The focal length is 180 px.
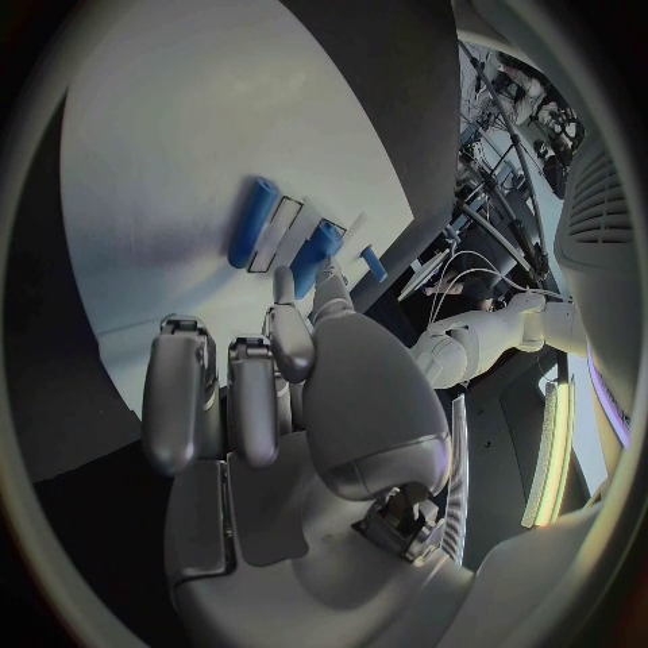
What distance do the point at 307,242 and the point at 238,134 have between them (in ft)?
0.268

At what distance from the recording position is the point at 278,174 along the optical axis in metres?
0.094

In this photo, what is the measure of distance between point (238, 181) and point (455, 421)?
3077mm

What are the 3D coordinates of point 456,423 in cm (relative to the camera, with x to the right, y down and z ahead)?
(197.4, 114.9, 199.8)

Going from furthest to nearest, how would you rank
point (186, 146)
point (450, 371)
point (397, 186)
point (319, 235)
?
point (450, 371)
point (397, 186)
point (319, 235)
point (186, 146)

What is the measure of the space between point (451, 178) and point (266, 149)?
344 millimetres

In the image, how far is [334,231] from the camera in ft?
0.451

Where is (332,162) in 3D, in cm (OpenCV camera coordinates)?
(1.0, -9.0, 10.8)

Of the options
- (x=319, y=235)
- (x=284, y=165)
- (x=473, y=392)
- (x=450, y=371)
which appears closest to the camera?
(x=284, y=165)

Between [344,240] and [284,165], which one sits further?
[344,240]

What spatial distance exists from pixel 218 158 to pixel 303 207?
63mm

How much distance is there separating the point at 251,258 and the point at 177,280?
5.3cm

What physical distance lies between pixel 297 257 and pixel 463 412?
3.047m

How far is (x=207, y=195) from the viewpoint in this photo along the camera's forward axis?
0.248 feet

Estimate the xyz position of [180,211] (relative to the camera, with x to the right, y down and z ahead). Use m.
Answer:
(-0.072, -0.046, 0.071)

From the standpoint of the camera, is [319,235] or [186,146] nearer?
[186,146]

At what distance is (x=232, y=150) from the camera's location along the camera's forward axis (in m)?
0.067

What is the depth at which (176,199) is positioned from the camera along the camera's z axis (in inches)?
2.56

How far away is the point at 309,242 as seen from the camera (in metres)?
0.135

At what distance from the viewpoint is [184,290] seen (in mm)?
109

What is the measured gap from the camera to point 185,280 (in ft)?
0.339

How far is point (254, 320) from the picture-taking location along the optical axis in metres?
0.209
